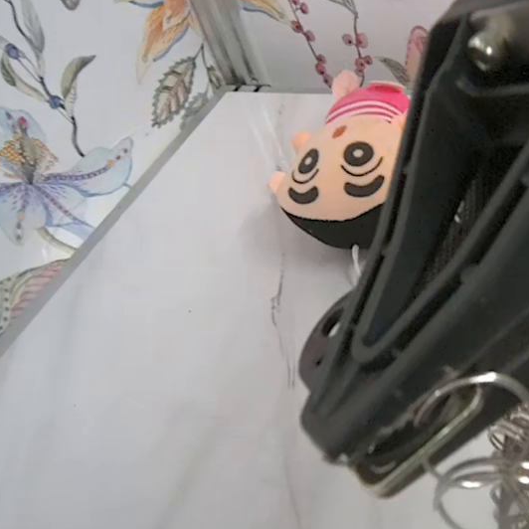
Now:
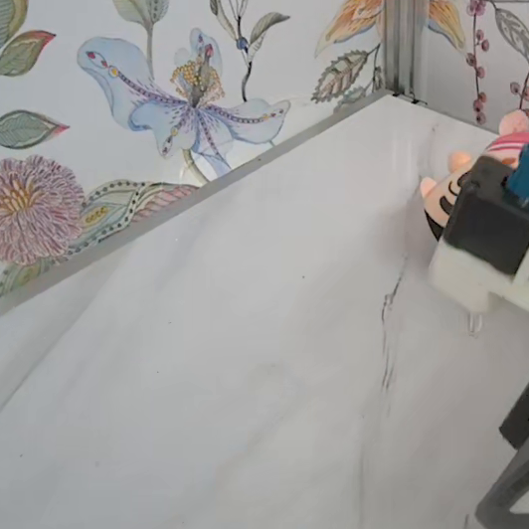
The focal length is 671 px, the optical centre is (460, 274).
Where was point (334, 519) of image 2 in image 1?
[274, 528]
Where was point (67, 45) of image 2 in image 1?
out of view
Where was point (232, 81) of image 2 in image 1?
[60, 142]
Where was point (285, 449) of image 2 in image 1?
[214, 483]
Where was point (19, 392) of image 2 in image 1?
out of view
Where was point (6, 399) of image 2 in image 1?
out of view
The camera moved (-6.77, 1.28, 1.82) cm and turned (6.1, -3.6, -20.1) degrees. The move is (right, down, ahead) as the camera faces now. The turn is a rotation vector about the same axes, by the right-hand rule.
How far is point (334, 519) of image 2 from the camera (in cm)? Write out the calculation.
In image 1: (274, 528)
Lens distortion: small, but non-square pixels can throw off triangulation
Depth: about 38.8 cm
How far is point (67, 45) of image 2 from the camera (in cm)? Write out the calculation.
In image 1: out of view, so can't triangulate
Depth: about 53.1 cm
